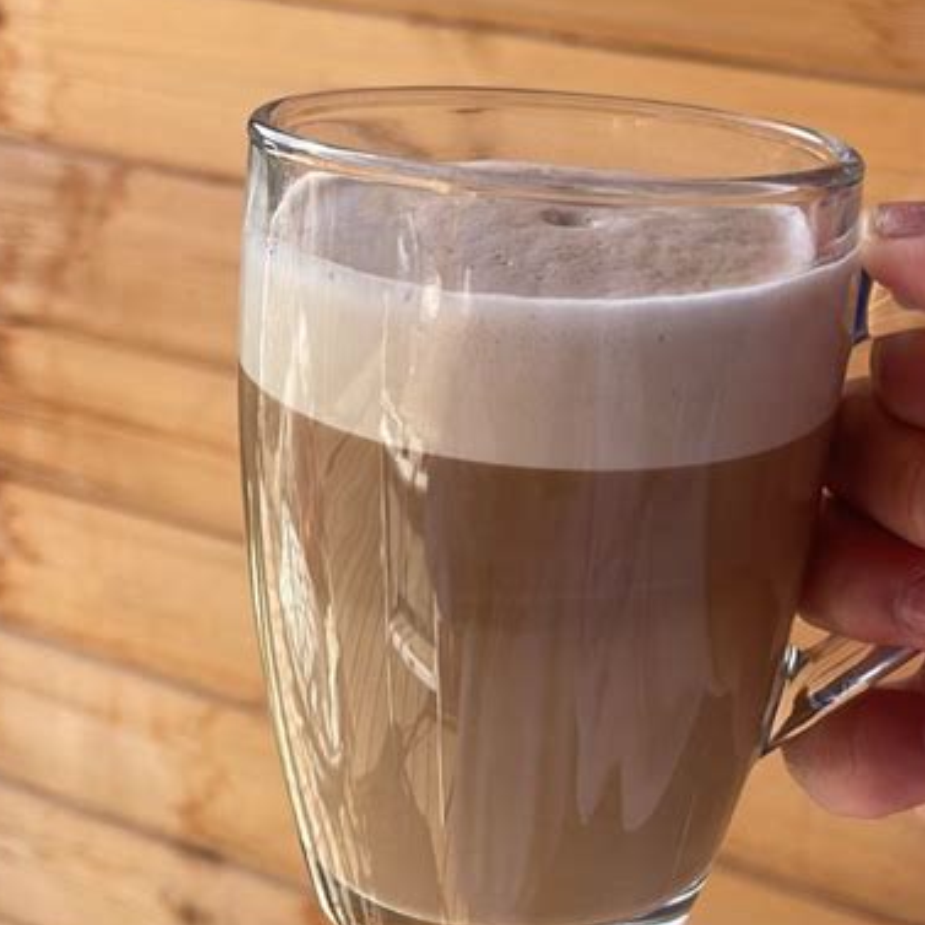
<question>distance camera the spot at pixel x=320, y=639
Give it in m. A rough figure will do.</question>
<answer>In camera coordinates, the spot at pixel x=320, y=639 has a depth of 0.40 m.</answer>
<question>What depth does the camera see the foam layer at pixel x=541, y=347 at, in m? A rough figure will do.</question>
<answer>The foam layer at pixel x=541, y=347 lies at roughly 0.37 m from the camera.</answer>
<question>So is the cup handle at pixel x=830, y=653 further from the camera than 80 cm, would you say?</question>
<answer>No.</answer>
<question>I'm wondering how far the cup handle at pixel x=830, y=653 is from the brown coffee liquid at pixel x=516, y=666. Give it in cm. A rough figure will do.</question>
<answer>The 3D distance between the brown coffee liquid at pixel x=516, y=666 and the cup handle at pixel x=830, y=653 comes to 8 cm.</answer>
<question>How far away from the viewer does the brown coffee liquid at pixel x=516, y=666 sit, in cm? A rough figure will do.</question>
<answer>Along the camera's viewing axis, the brown coffee liquid at pixel x=516, y=666 is 38 cm out.</answer>
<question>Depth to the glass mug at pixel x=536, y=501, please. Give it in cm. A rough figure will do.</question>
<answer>Measured from the camera, the glass mug at pixel x=536, y=501 is 37 cm away.</answer>
